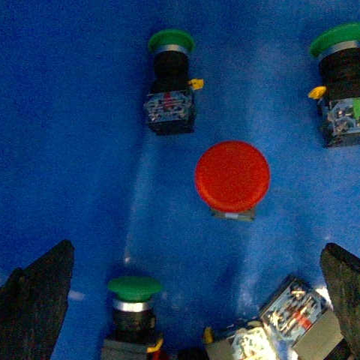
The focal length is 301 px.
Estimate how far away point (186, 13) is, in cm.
26.4
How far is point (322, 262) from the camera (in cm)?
10.1
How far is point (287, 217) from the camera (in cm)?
20.7
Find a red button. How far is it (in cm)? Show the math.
Location: (232, 175)
Opposite edges: (194, 175), (269, 183)
Size in the image = sqrt((269 - 194)^2 + (183 - 175)^2) = 75 px
Actual size ≈ 3.8 cm
Distance = focal length * actual size / size in the image = 301 * 3.8 / 75 = 15.3 cm
